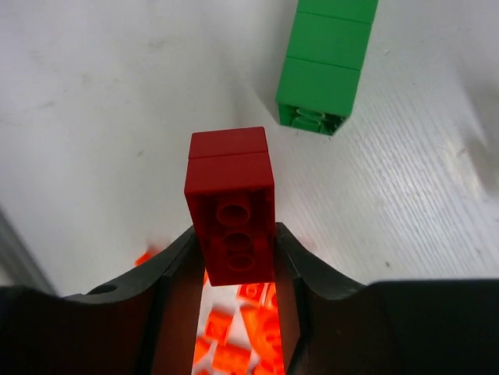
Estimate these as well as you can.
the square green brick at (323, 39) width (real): 0.7 in.
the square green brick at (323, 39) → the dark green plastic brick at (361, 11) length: 0.7 in.
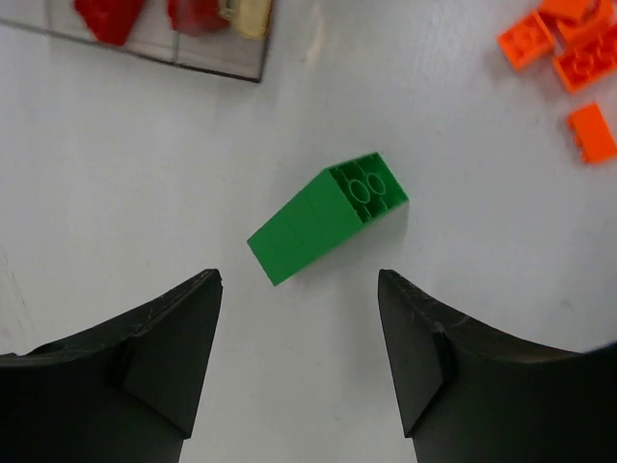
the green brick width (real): 1.2 in.
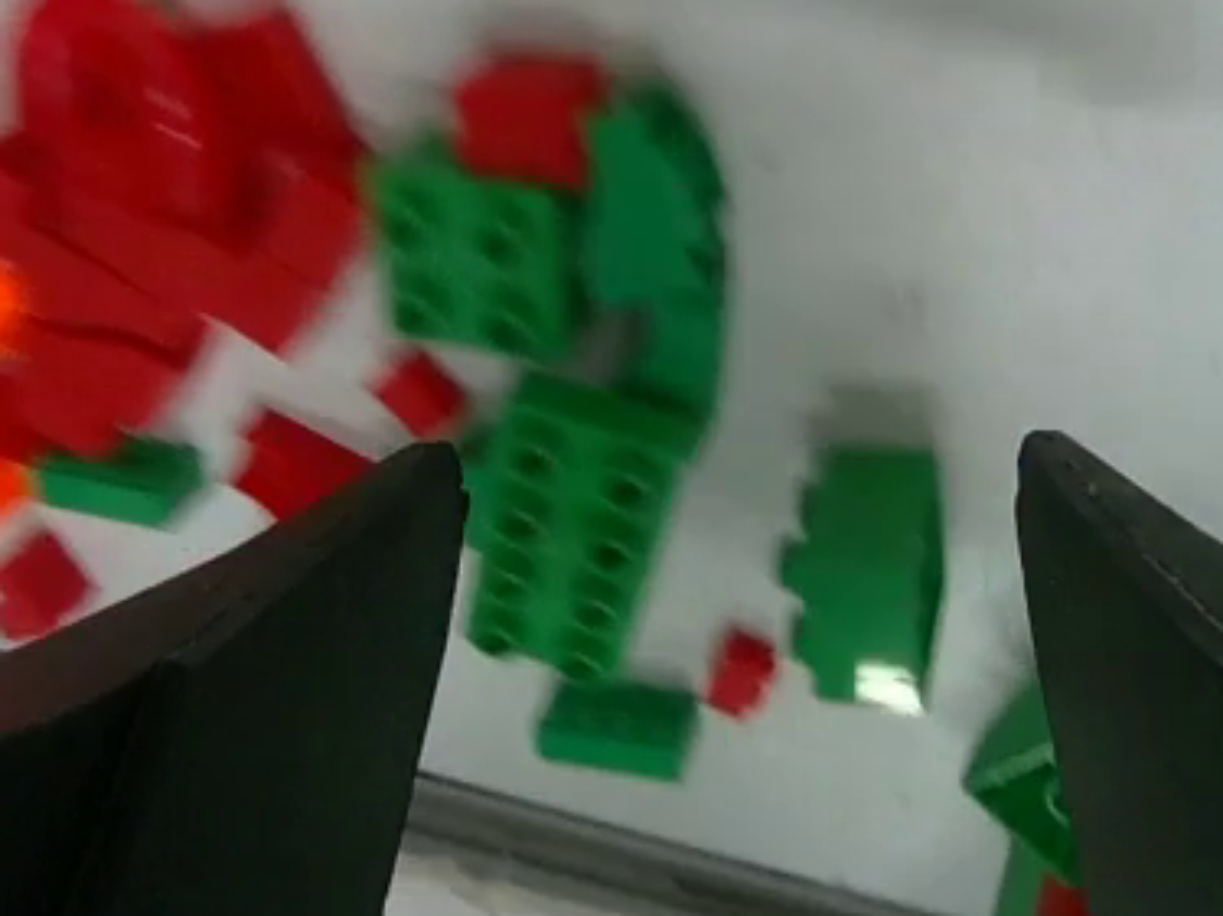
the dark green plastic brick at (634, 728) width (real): 0.7 in.
